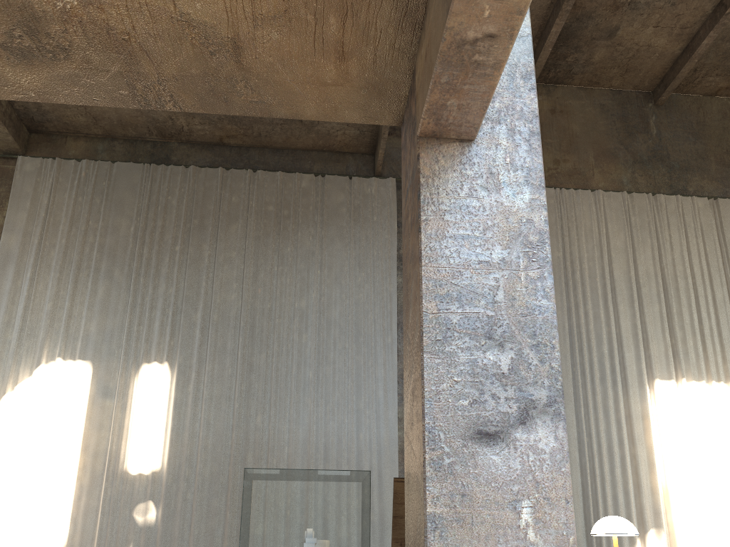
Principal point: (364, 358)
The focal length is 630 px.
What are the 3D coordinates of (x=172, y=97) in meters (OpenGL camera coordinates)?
(-1.23, 1.67, -4.01)

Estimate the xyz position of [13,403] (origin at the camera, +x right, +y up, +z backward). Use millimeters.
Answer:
(-6229, -805, -11114)

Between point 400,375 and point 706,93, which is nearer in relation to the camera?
point 400,375

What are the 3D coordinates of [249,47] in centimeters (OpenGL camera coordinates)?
(-67, 179, -361)

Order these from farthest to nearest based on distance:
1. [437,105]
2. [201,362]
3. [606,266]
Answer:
[606,266] → [201,362] → [437,105]

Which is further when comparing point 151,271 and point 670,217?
point 670,217

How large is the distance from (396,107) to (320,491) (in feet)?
189

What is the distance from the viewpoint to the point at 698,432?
12.1 m

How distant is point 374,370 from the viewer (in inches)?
471

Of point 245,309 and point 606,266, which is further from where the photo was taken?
point 606,266

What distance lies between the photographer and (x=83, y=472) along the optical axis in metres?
10.9

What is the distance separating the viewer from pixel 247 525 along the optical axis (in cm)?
4600

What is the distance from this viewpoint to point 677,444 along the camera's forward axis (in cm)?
1202

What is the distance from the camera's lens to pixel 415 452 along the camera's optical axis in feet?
10.5

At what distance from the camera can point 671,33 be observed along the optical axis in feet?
43.0

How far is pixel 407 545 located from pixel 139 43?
3.21 meters

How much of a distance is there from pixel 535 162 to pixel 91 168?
11.5 meters

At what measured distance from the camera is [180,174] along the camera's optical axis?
42.0ft

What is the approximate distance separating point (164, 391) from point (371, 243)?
4.97 metres

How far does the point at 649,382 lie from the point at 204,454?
28.4 feet

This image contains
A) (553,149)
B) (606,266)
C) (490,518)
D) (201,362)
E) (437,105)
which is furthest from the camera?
(553,149)

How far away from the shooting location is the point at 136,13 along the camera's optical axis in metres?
3.39

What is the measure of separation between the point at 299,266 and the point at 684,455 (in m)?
8.25
